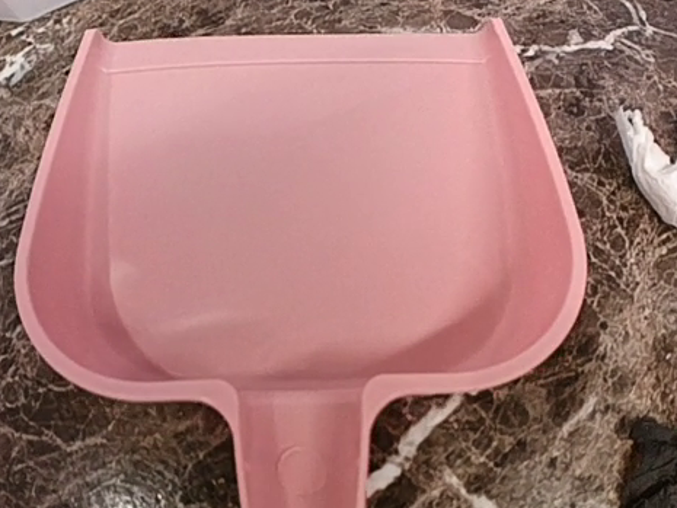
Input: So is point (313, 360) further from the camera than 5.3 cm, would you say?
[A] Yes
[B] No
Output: A
